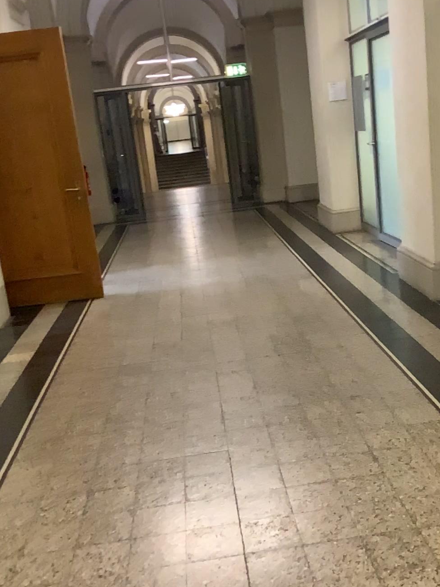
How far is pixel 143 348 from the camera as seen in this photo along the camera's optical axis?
4.89m

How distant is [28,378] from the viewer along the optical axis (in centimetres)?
451

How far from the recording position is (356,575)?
7.44 ft

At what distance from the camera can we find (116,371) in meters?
4.48

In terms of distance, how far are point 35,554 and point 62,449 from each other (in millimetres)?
870

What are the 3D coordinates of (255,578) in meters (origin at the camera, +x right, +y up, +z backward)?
(0.11, -0.92, -2.33)

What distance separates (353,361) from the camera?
13.7 feet

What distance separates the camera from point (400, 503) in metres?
2.63

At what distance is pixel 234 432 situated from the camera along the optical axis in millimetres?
3415

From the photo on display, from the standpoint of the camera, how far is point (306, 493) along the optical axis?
9.14ft

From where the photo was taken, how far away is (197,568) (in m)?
2.41

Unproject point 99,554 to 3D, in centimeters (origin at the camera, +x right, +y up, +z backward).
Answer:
(-42, -92, -256)

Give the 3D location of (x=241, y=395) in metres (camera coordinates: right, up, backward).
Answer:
(0.12, -0.55, -3.88)
